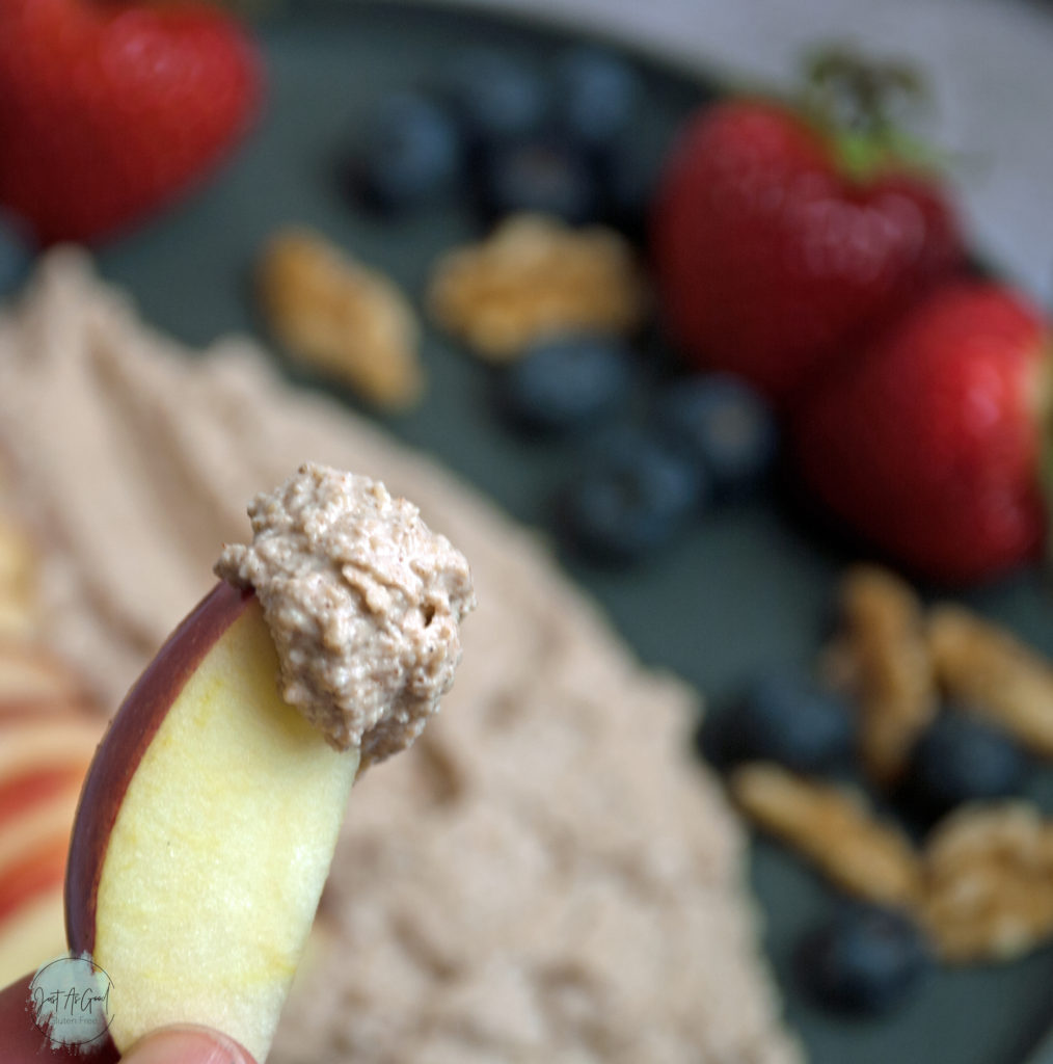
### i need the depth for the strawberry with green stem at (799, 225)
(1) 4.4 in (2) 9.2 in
2

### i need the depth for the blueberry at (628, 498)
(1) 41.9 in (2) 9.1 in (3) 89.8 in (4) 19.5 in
2

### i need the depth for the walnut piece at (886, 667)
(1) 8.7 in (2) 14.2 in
1

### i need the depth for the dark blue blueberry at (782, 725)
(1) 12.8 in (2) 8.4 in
2

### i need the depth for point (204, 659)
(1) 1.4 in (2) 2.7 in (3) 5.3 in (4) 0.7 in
3

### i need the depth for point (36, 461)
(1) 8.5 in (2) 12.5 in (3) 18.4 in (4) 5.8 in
1

